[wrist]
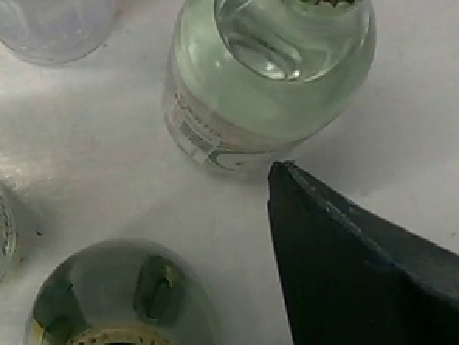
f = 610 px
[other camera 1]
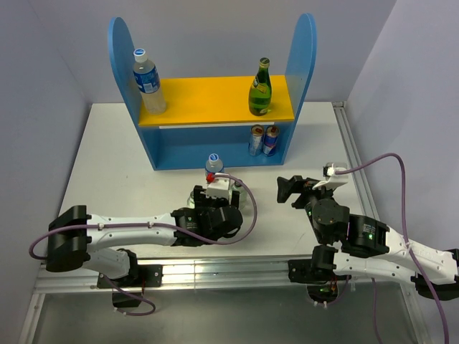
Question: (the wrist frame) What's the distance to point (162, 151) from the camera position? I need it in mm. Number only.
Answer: 293

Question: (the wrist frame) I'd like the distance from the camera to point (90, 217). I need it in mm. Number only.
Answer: 283

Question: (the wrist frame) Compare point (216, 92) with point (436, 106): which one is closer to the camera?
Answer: point (216, 92)

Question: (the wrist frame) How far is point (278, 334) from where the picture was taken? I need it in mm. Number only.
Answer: 289

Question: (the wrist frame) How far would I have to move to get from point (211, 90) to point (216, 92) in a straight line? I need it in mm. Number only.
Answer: 2

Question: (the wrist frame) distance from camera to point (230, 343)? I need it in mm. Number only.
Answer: 285

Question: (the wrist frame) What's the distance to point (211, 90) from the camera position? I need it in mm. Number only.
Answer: 189

